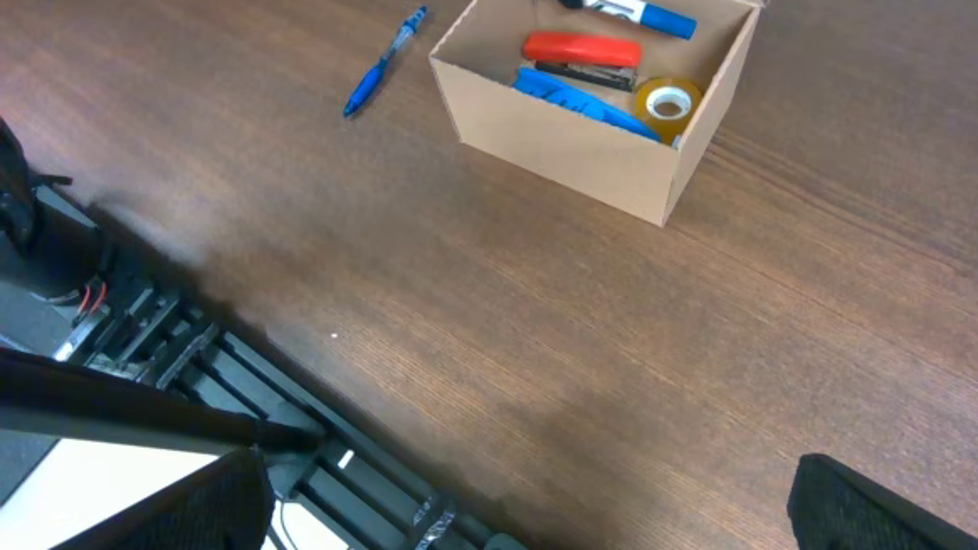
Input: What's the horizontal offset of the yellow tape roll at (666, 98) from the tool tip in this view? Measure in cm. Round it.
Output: 11 centimeters right.
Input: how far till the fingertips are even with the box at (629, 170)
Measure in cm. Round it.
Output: 30 centimeters.
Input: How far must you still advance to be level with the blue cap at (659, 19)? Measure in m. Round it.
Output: 0.38 meters.
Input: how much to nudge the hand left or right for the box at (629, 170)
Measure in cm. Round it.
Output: 6 centimeters right.
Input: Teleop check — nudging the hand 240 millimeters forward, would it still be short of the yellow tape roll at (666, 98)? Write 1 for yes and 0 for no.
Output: 1
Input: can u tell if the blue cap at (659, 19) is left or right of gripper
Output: Right.
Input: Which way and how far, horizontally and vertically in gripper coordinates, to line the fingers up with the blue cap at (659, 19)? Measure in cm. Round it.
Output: 9 centimeters right, 8 centimeters up.
